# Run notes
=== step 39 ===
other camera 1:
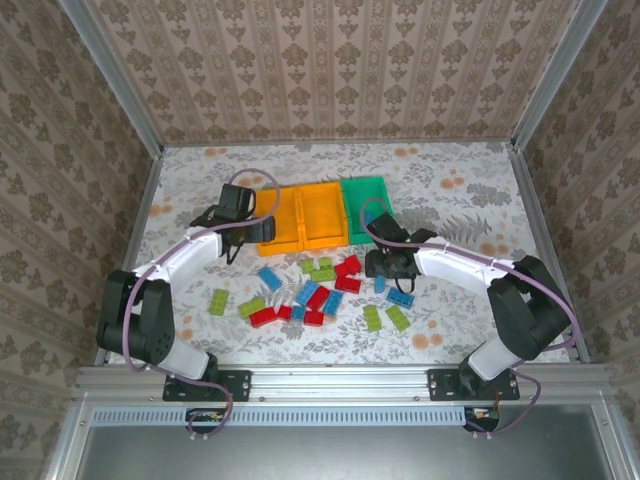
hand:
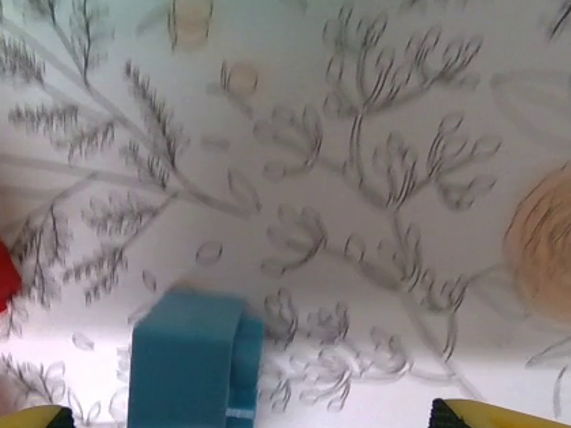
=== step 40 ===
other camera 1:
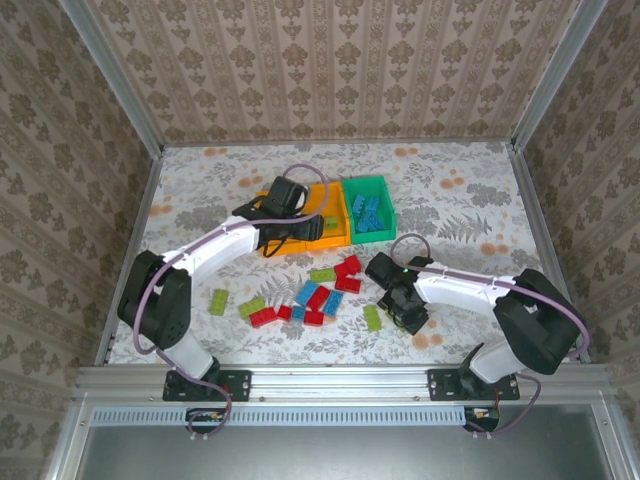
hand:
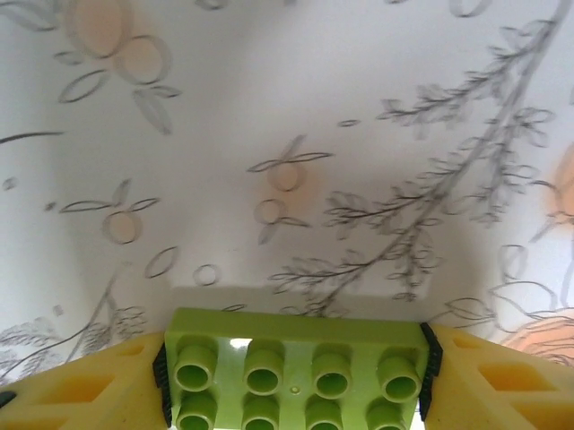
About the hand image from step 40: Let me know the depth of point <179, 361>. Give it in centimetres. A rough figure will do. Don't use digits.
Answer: Eight centimetres.
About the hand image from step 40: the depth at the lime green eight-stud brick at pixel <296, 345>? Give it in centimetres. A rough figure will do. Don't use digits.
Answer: Eight centimetres.
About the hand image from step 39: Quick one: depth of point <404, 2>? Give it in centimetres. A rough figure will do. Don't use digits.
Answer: Twelve centimetres.
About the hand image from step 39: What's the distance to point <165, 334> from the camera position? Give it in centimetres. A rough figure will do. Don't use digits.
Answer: Ten centimetres.
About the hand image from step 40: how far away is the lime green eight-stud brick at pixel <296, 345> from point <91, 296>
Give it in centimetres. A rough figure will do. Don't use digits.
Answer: Five centimetres.
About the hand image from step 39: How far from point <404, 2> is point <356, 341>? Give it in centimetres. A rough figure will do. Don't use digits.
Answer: Eight centimetres.
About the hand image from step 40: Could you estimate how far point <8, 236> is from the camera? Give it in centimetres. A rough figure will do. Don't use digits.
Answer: Eight centimetres.
